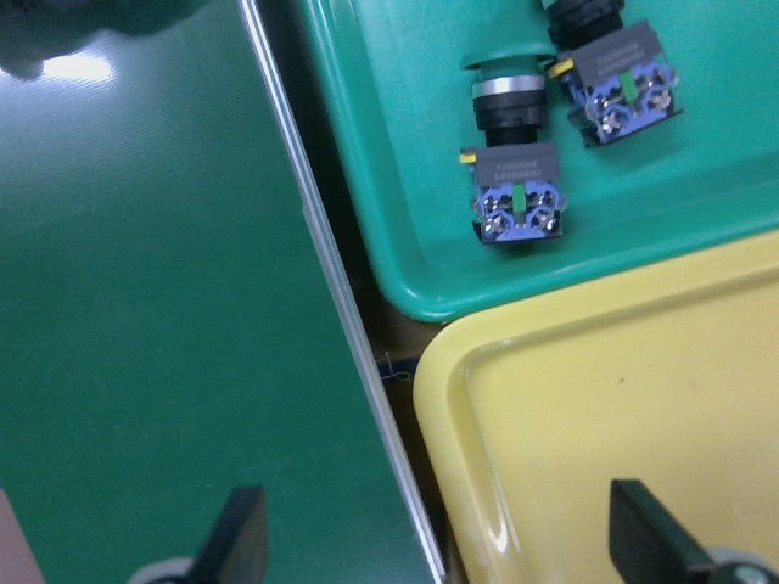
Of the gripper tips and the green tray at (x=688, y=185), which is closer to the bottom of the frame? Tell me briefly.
The gripper tips are nearer the bottom of the frame than the green tray at (x=688, y=185).

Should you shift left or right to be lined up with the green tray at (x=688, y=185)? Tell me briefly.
Looks like right.

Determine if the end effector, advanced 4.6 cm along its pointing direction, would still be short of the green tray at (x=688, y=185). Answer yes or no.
Yes

